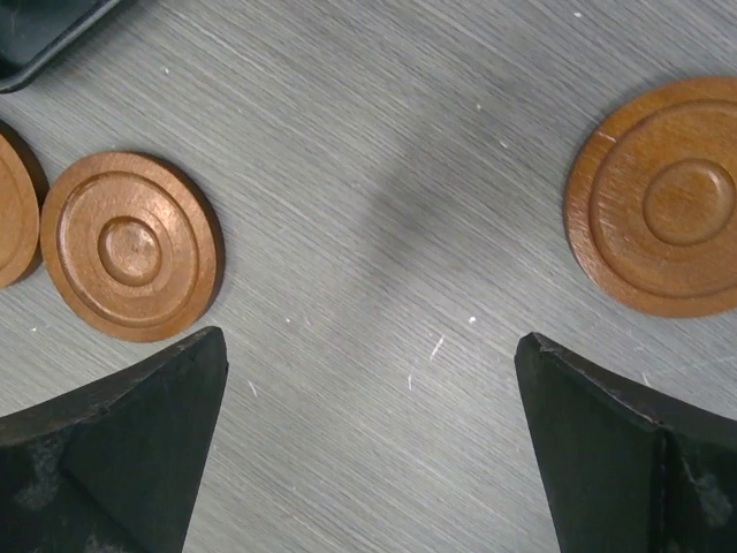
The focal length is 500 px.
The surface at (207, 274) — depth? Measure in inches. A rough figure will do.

11 in

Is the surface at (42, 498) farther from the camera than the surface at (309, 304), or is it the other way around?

the surface at (309, 304)

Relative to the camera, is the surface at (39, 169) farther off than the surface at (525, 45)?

yes

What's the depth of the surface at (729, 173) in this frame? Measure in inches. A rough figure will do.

9 in

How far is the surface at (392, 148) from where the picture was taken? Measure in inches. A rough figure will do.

10 in

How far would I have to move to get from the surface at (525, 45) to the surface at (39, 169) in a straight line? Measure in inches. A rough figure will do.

11 in

